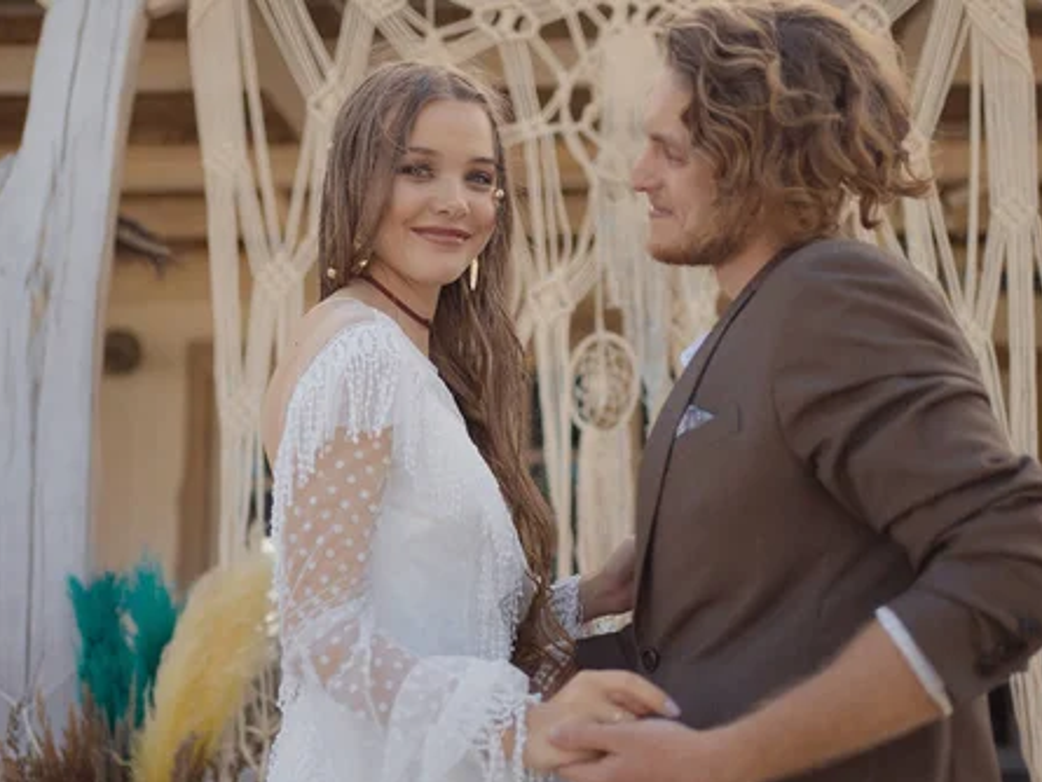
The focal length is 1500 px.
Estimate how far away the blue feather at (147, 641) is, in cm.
301.8
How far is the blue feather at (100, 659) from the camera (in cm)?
301.0
